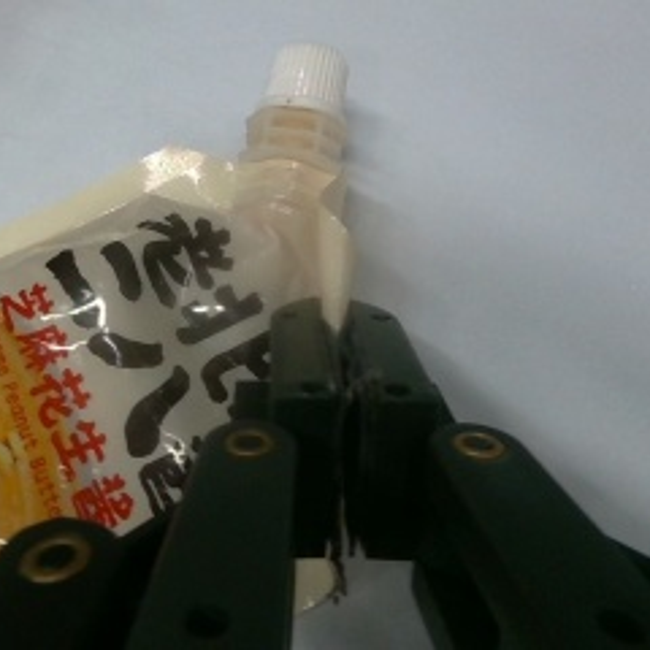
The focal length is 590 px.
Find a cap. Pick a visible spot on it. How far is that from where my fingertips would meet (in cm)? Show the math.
Where the fingertips would meet: at (316, 358), depth ≈ 11.2 cm
Cap: at (307, 74), depth ≈ 12.2 cm
Forward = object depth - fingertip depth = 12.2 - 11.2 = 1.0 cm
Right of the fingertips ≈ -0.1 cm
Down from the fingertips ≈ -5.8 cm
Total distance = sqrt(forward^2 + right^2 + down^2) = sqrt(1.0^2 + (-0.1)^2 + (-5.8)^2) = 5.9 cm
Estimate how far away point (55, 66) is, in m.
0.160
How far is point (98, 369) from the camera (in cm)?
10.1
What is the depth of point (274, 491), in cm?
6.2
